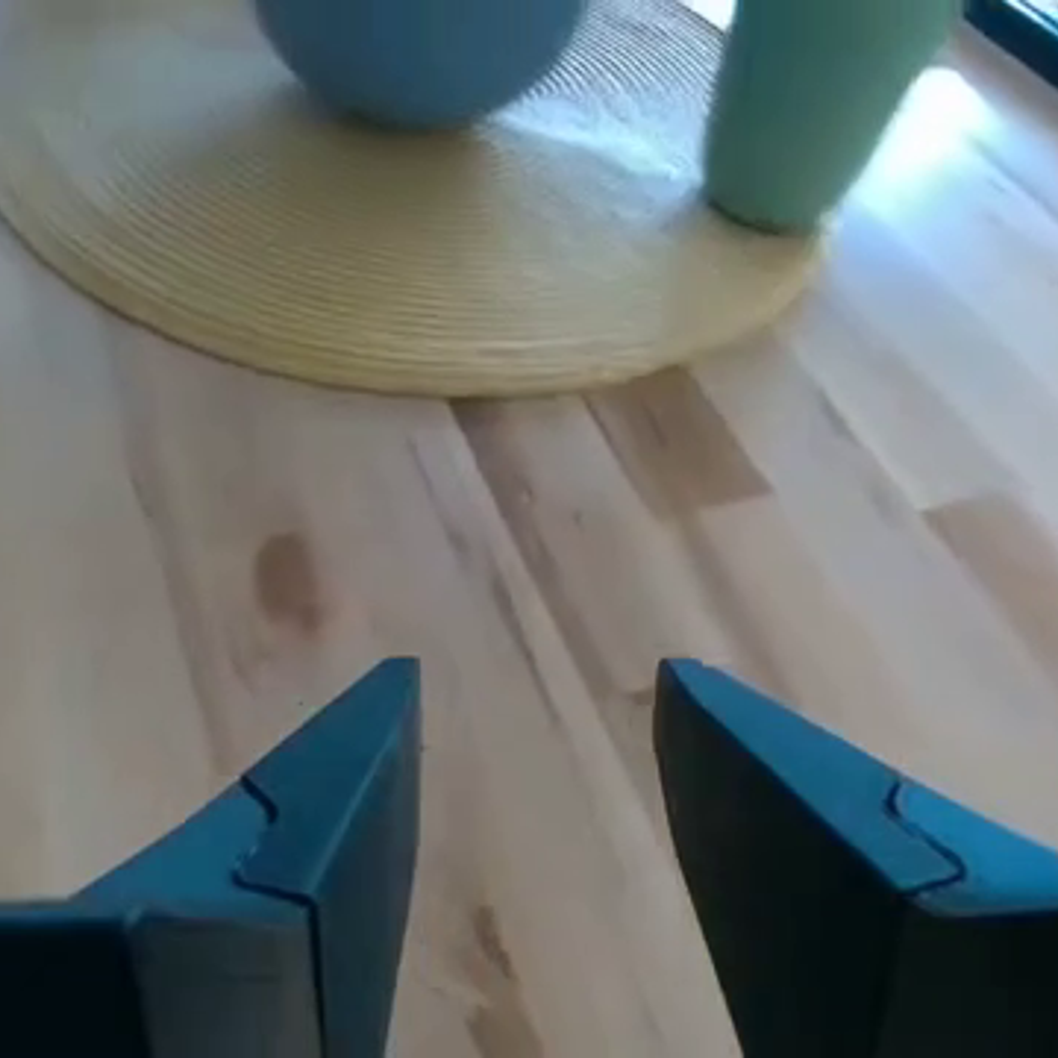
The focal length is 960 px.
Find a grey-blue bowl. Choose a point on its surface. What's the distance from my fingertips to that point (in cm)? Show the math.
Where the fingertips would meet: pixel (554, 695), depth ≈ 10.9 cm
Grey-blue bowl: pixel (415, 63), depth ≈ 33.7 cm
Ahead = object depth - fingertip depth = 33.7 - 10.9 = 22.8 cm
Right of the fingertips ≈ -2.7 cm
Down from the fingertips ≈ -18.5 cm
Total distance = √(ahead² + right² + down²) = √(22.8² + (-2.7)² + (-18.5)²) = 29.5 cm
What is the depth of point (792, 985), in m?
0.07
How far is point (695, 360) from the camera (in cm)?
32.7
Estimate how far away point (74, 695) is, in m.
0.23
